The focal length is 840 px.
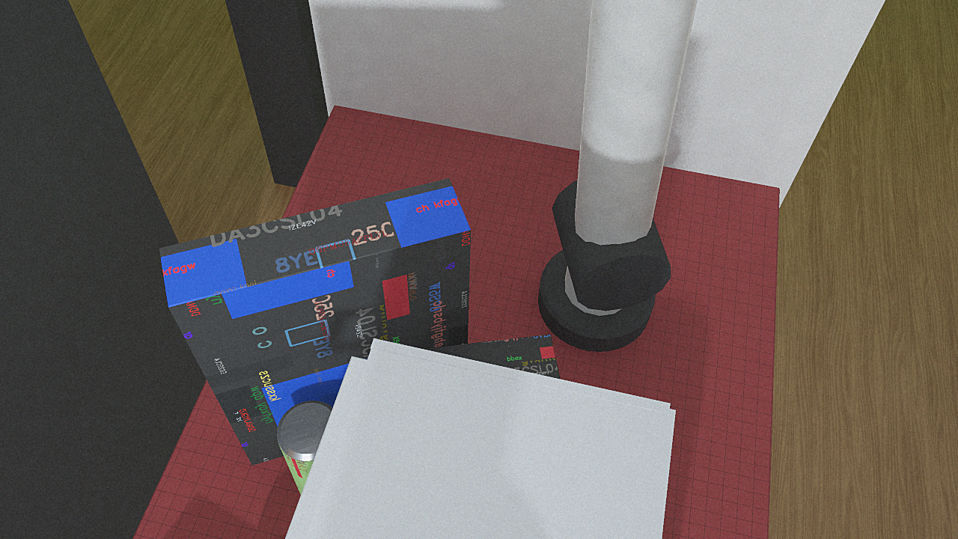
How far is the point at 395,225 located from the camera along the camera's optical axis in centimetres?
60.8

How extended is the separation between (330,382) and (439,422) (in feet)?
0.918

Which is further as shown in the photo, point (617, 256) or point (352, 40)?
point (352, 40)

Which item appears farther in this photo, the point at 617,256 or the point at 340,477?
the point at 617,256

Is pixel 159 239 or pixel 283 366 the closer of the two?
pixel 283 366

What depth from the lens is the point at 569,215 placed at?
0.806 m

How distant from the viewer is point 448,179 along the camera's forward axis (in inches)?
24.99

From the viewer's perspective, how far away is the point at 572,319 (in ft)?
2.828

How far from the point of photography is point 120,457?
4.707 feet

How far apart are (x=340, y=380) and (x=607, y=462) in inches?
13.04

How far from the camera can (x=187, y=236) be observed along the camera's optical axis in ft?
6.829

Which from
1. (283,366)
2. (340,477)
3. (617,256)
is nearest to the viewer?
(340,477)

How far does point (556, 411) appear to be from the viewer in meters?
0.469

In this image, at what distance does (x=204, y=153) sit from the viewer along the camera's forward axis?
223.7cm

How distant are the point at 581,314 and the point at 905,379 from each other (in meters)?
1.367

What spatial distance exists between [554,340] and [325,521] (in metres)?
0.487

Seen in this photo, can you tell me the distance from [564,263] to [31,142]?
68.5cm

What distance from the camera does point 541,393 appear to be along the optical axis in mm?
475

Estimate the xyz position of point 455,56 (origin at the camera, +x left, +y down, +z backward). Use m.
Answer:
(0.027, -0.245, -0.965)

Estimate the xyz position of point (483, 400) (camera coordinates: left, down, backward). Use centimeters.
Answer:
(-0.2, 7.4, -47.2)

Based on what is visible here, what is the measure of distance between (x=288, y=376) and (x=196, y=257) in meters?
0.147

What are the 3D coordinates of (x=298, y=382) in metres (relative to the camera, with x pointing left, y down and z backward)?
(0.152, 0.095, -0.703)

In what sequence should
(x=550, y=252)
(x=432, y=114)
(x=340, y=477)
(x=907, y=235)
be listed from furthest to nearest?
(x=907, y=235) > (x=432, y=114) > (x=550, y=252) > (x=340, y=477)
